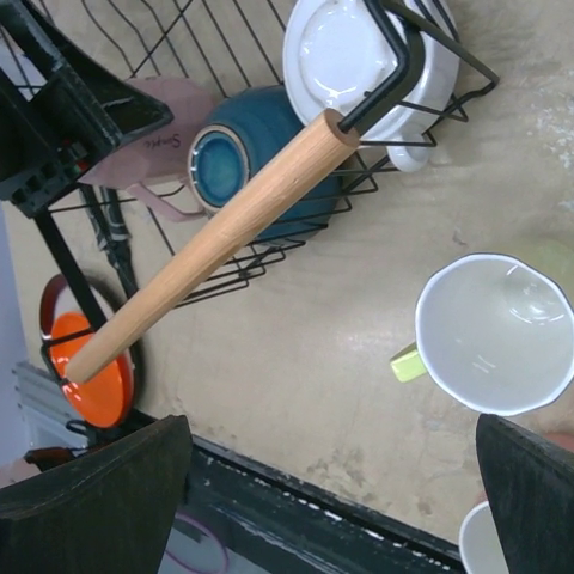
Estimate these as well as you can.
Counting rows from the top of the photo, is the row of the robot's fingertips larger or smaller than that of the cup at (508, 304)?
larger

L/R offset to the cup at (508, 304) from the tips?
12.4 cm right

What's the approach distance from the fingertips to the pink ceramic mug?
27.6 cm

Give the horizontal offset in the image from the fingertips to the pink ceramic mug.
13.9 cm left

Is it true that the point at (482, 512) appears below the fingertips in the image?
yes

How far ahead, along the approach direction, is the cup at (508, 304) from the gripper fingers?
17.6 cm

